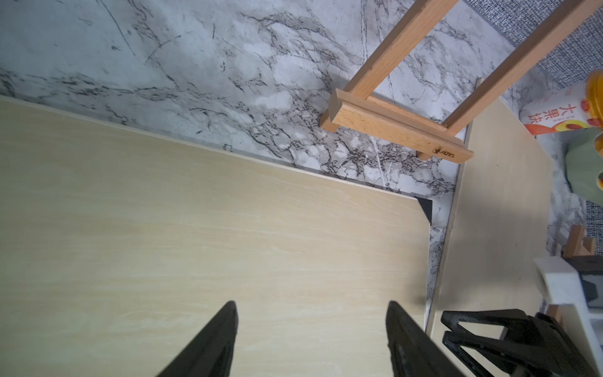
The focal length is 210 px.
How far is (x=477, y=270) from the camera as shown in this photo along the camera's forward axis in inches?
13.28

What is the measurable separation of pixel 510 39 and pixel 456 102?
0.837ft

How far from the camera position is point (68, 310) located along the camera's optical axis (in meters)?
0.144

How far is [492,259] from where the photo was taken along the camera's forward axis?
35.5 cm

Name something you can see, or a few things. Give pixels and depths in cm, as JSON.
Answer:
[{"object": "easel", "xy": [391, 127], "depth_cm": 20.4}]

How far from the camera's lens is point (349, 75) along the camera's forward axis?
0.255 m

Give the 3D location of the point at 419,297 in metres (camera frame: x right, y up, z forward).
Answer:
(0.150, -0.134, 0.284)

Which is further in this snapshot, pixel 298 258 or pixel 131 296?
pixel 298 258

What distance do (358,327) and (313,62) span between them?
28.6cm

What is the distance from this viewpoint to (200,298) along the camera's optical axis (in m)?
0.177

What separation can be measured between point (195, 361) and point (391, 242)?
9.78 inches

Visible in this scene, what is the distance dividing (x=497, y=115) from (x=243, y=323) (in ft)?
1.660

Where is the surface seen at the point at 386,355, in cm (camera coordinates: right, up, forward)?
(9.6, -18.7, 25.7)

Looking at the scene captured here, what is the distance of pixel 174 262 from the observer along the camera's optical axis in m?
0.170

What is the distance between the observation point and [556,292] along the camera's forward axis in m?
0.176

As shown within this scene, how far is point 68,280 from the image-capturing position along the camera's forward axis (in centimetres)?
14.5

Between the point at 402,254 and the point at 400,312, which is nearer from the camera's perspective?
the point at 400,312

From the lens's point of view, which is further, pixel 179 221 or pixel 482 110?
pixel 482 110
